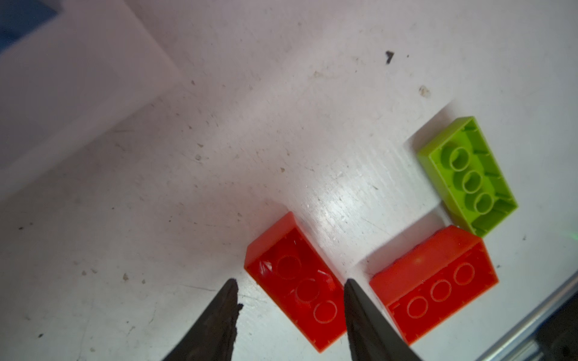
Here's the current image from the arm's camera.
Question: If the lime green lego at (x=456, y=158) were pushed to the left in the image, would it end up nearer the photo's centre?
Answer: Yes

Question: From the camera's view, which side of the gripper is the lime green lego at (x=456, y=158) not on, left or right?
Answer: Left

